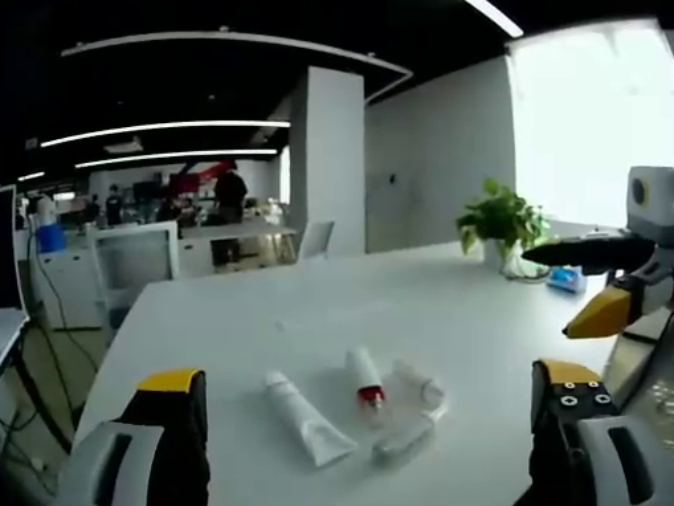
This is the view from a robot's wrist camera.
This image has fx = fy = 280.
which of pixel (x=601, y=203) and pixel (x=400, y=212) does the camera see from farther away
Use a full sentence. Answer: For pixel (x=601, y=203) versus pixel (x=400, y=212), the deeper object is pixel (x=400, y=212).
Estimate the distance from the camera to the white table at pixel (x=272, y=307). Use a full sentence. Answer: The white table at pixel (x=272, y=307) is at a depth of 0.77 m.
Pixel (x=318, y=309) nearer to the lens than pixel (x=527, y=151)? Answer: yes
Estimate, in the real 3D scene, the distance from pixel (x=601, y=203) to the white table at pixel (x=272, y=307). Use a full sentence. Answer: A string stretched from pixel (x=601, y=203) to the white table at pixel (x=272, y=307) would measure 2.44 m.
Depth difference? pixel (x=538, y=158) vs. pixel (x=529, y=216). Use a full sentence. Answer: The depth gap between pixel (x=529, y=216) and the farther pixel (x=538, y=158) is 1.02 m.
